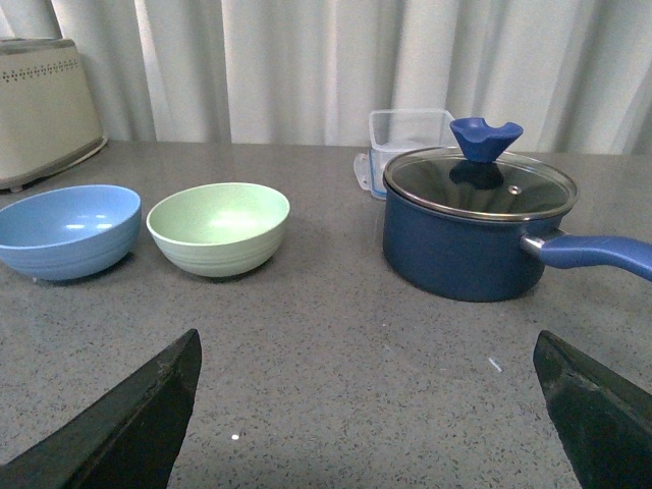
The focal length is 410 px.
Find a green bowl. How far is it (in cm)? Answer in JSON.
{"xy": [219, 228], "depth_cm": 44.8}
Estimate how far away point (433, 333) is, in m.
0.325
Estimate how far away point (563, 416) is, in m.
0.089
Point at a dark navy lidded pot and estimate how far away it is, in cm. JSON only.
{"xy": [475, 221], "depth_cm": 30.9}
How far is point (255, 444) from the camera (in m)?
0.242
